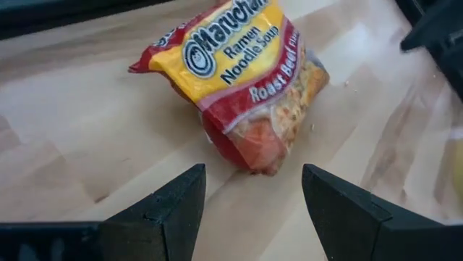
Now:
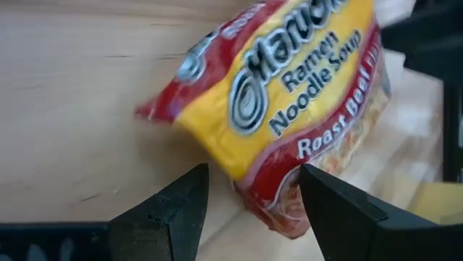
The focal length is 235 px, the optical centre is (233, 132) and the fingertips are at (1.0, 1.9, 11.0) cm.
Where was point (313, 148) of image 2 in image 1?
[260, 96]
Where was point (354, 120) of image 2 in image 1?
[291, 80]
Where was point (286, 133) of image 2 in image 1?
[236, 84]
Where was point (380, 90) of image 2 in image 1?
[309, 62]
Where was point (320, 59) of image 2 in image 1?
[250, 40]
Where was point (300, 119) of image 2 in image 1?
[245, 75]
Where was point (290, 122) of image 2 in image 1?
[237, 77]
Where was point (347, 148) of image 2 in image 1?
[293, 101]
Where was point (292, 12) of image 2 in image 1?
[221, 15]
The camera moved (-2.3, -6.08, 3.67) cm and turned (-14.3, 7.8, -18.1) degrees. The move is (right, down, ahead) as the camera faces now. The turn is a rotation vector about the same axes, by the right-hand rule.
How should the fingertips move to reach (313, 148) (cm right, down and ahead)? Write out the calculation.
Match in image 1: (260, 96)
Lens distortion: small
Without the rotation = (260, 96) rotated by (14.3, -7.8, 18.1) degrees = (249, 40)
Shift in y = 40 - 148 = -108 px
Pixels from centre = 40 - 132 = -92 px
Depth = (focal length * move down - pixels from centre * move ahead) / shift = (235 * (-6.08) - (-92) * 3.67) / (-108) = (-1428.8 - (-337.64)) / (-108) = -1091.16 / (-108) = 10.1 cm
Right of the camera = (x - centre x) * depth / focal length = (313 - 233) * 10.1 / 235 = 3.4 cm
Down from the camera = (y - centre y) * depth / focal length = (148 - 132) * 10.1 / 235 = 0.7 cm
Offset = (right, down, depth) - fingertips = (3.4, 0.7, 10.1) - (1.0, 1.9, 11.0) = (2.4, -1.2, -0.9) cm
Between the fingers? maybe
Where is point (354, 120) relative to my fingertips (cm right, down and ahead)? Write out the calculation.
Match in image 1: (291, 80)
Lens distortion: small
Without the rotation = (291, 80) rotated by (14.3, -7.8, 18.1) degrees = (285, 35)
Shift in y = 35 - 120 = -85 px
Pixels from centre = 35 - 132 = -97 px
Depth = (focal length * move down - pixels from centre * move ahead) / shift = (235 * (-6.08) - (-97) * 3.67) / (-85) = (-1428.8 - (-355.99)) / (-85) = -1072.81 / (-85) = 12.6 cm
Right of the camera = (x - centre x) * depth / focal length = (354 - 233) * 12.6 / 235 = 6.5 cm
Down from the camera = (y - centre y) * depth / focal length = (120 - 132) * 12.6 / 235 = -0.6 cm
Offset = (right, down, depth) - fingertips = (6.5, -0.6, 12.6) - (1.0, 1.9, 11.0) = (5.5, -2.5, 1.6) cm
Between the fingers? no
